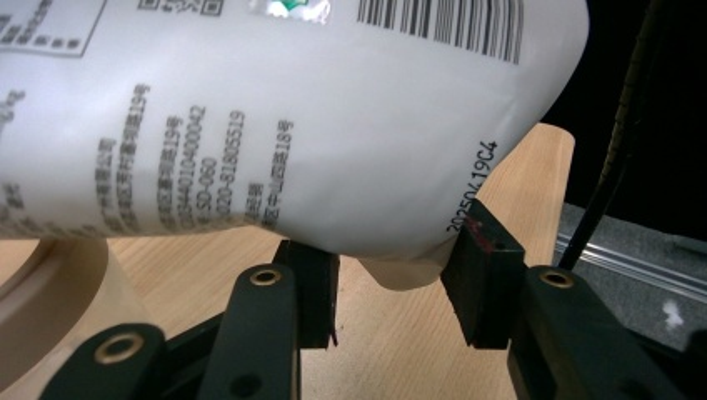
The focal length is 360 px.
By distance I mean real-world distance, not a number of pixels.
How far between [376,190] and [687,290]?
1.297 m

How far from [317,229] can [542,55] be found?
50mm

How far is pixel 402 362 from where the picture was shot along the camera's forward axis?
0.161 m

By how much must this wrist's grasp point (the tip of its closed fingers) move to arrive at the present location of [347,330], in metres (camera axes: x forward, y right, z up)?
(0.060, -0.013, -0.055)

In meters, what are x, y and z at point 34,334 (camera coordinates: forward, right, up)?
(0.080, -0.071, -0.030)

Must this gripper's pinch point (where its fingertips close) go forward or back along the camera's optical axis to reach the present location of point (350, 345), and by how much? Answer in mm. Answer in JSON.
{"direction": "forward", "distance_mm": 54}

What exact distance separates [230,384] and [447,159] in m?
0.048

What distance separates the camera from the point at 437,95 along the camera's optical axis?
6.2 cm

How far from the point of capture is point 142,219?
0.066 metres

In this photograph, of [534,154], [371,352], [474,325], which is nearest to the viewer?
[474,325]

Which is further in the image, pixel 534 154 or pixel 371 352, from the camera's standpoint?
pixel 534 154

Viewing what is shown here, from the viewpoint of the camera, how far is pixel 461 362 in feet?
0.529

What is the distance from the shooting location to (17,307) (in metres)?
0.077

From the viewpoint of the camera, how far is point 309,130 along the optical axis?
5.7 cm

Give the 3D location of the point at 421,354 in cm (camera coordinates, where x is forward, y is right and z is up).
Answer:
(16.4, 3.1, -7.0)

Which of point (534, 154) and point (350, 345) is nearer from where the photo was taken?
point (350, 345)

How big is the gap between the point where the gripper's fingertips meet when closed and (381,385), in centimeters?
8.2

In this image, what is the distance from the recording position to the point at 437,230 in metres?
0.072

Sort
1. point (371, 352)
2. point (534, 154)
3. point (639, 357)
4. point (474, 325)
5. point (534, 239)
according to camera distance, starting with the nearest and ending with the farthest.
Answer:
1. point (639, 357)
2. point (474, 325)
3. point (371, 352)
4. point (534, 239)
5. point (534, 154)

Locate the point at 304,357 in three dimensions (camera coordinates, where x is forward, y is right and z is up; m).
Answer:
(0.163, -0.022, -0.071)

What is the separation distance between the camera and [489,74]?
63mm

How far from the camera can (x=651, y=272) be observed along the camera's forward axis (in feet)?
3.318

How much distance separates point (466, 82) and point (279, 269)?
4.7cm

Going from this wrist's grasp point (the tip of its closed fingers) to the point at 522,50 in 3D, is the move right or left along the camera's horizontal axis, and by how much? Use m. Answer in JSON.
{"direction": "right", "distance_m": 0.020}

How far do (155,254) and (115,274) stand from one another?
11.1cm
